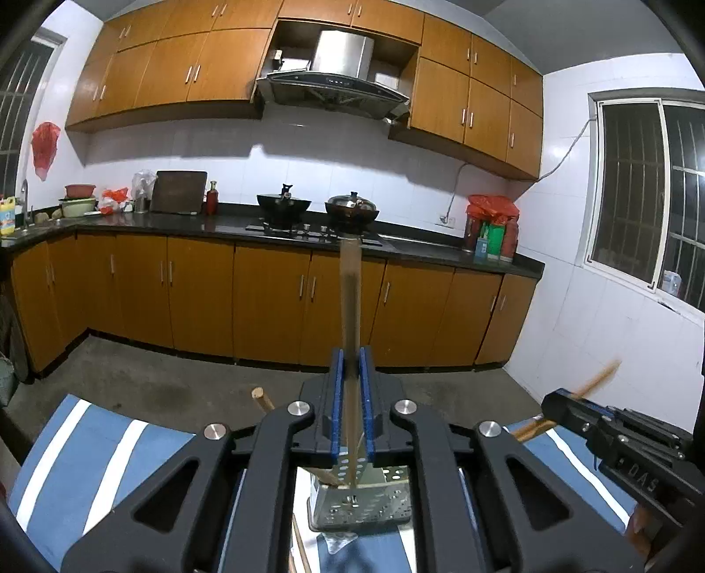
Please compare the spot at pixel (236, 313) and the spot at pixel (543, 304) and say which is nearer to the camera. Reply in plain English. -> Should be the spot at pixel (236, 313).
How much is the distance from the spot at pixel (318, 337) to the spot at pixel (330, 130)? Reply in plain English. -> About 1.34 metres apart.
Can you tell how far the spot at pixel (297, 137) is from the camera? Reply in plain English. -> Roughly 1.60 metres from the viewpoint.
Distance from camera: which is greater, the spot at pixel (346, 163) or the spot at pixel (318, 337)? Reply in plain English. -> Farther: the spot at pixel (346, 163)
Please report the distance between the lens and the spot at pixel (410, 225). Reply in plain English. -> Maybe 1.91 metres.
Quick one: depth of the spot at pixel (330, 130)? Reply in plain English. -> I'd estimate 1.62 metres.
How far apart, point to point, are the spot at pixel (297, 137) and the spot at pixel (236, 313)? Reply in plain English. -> Approximately 1.19 metres.
